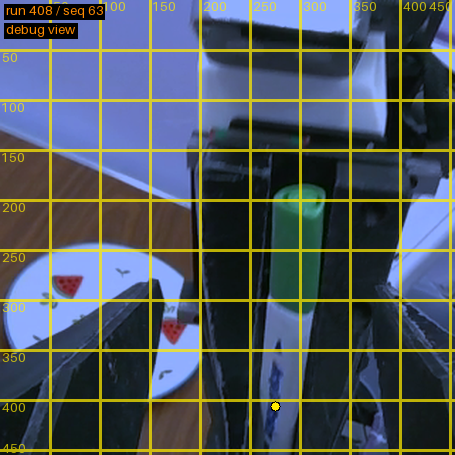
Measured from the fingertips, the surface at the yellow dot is 34 mm away.
